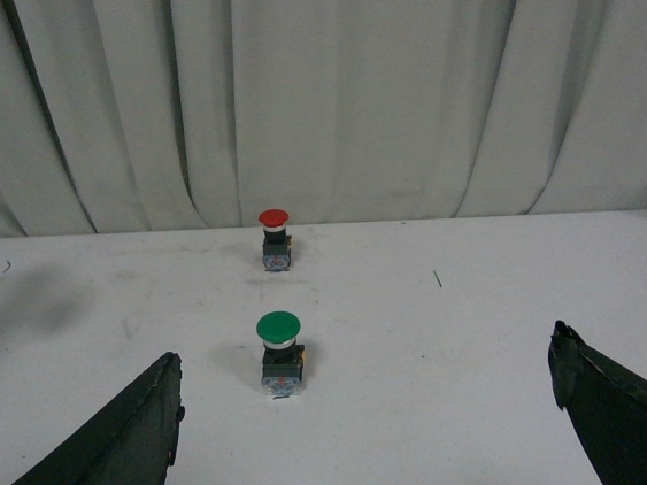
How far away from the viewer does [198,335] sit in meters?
0.498

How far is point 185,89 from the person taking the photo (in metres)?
0.570

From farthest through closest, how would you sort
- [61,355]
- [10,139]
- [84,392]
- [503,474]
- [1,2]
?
[10,139]
[1,2]
[61,355]
[84,392]
[503,474]

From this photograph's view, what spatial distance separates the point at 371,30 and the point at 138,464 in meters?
0.563

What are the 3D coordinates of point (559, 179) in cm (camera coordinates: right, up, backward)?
(35.0, 9.3, -68.6)

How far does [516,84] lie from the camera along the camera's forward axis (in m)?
0.594

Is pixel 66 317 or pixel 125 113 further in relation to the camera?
pixel 125 113

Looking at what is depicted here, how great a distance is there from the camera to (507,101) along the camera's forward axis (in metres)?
0.606

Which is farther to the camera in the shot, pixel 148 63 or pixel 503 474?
pixel 148 63

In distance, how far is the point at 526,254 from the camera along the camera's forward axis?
63.1cm

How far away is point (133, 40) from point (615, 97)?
614 mm

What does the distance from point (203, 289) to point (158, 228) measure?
188mm

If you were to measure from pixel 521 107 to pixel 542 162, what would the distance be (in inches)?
3.93

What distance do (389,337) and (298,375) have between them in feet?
0.416

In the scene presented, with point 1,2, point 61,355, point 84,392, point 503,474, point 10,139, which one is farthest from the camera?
point 10,139

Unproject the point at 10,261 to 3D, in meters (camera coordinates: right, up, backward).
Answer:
(-0.447, -0.027, -0.638)

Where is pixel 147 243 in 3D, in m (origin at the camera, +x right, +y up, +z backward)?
(-0.263, -0.001, -0.677)

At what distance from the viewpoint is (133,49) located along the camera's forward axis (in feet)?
1.759

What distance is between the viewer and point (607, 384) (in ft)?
0.276

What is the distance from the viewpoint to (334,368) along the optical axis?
451 mm

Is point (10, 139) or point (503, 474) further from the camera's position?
point (10, 139)

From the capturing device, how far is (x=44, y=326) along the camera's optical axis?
1.681 ft

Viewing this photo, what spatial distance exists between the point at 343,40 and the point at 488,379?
416mm
